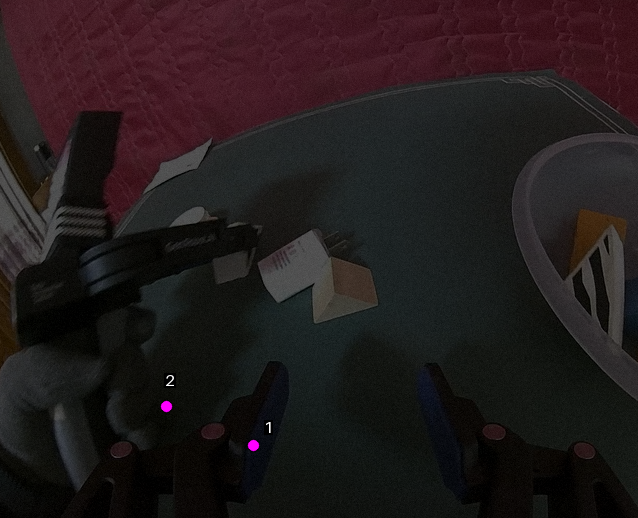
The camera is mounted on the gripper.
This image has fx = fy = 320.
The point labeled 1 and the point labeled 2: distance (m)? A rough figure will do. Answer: About 0.15 m.
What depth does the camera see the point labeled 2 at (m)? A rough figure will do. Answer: 0.18 m.
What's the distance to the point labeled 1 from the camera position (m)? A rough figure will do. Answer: 0.07 m, roughly.
